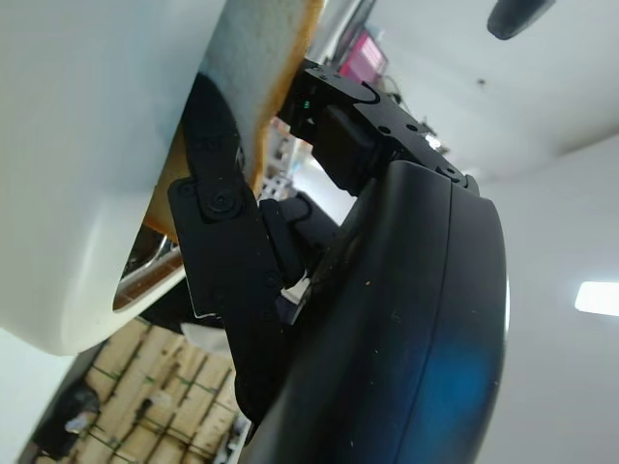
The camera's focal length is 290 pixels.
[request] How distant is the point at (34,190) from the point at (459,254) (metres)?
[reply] 0.114
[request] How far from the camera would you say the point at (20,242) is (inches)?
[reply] 3.6
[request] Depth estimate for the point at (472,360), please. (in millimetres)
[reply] 54
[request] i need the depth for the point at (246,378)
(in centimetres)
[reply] 6.5
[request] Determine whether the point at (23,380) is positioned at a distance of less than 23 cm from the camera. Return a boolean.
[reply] false
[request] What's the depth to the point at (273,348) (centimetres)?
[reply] 6.7
